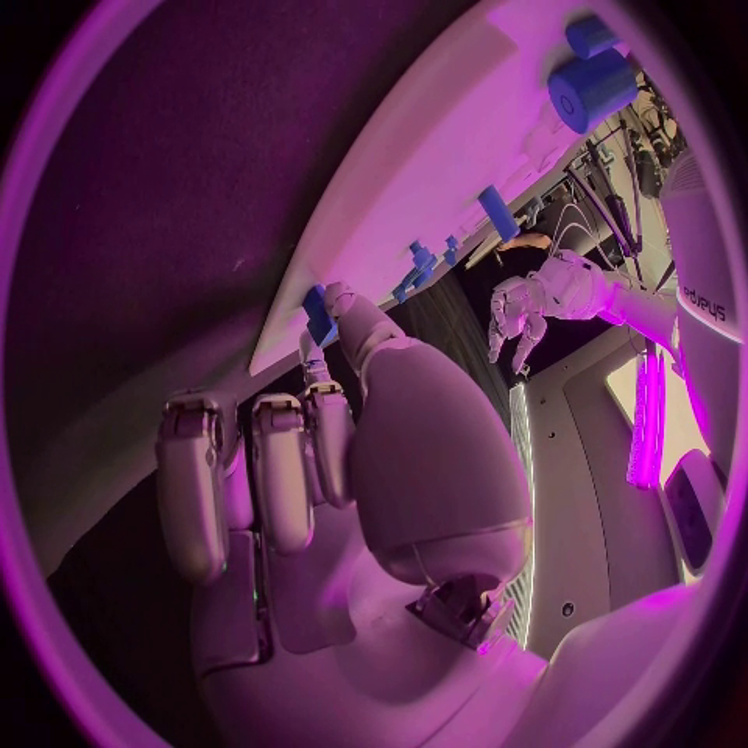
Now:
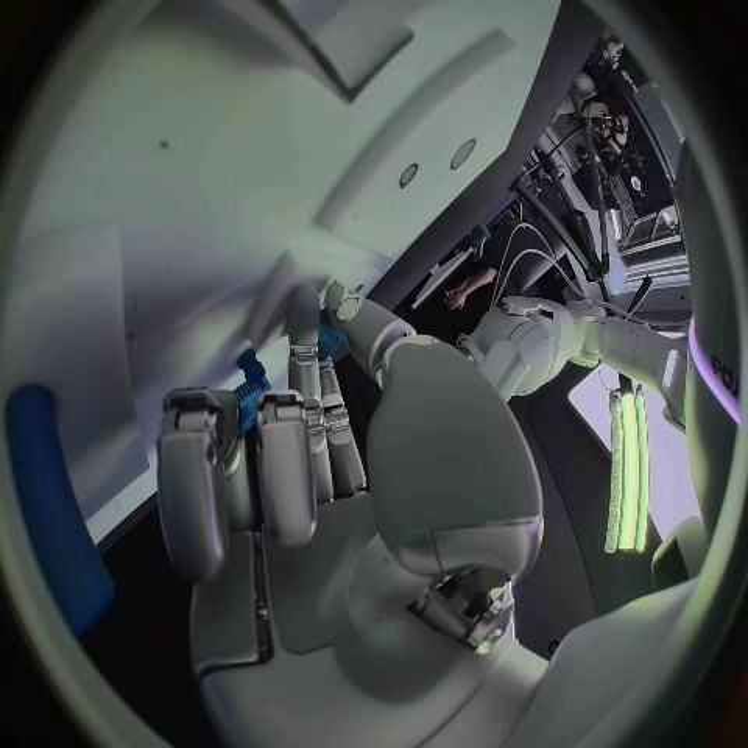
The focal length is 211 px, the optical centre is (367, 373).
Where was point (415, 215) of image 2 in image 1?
[514, 192]
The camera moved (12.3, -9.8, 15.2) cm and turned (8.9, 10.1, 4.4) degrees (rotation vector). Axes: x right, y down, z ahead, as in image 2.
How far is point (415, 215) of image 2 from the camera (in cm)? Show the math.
Match in image 1: (514, 192)
Lens distortion: too large to triangulate
Depth ≈ 13.7 cm
